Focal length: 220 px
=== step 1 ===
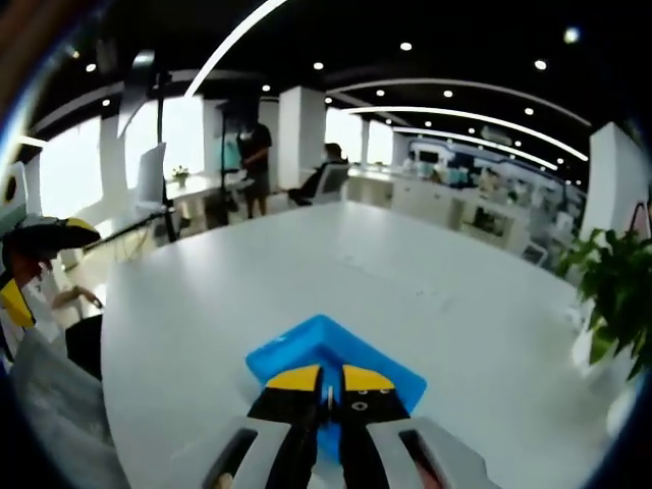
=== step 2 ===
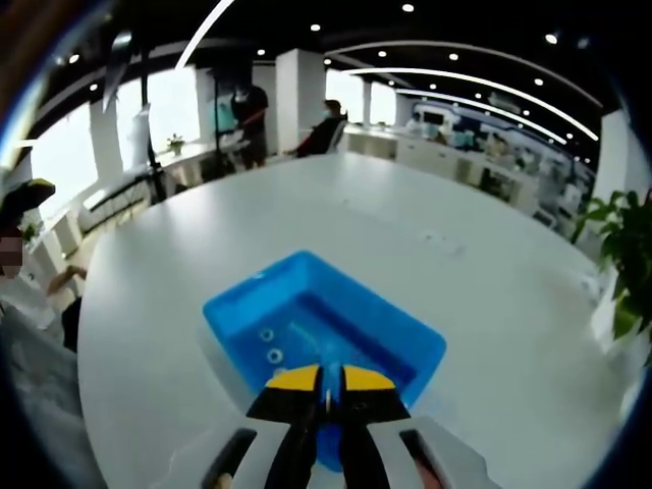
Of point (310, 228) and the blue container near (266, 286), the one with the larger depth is point (310, 228).
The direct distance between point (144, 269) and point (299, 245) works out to 0.29 m.
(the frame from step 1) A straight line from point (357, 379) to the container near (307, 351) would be 0.21 m long.
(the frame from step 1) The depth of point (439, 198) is 2.18 m.
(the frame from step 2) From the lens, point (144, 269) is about 0.27 m away.
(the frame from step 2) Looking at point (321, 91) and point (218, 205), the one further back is point (321, 91).
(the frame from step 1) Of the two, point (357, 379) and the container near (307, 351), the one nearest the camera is point (357, 379).
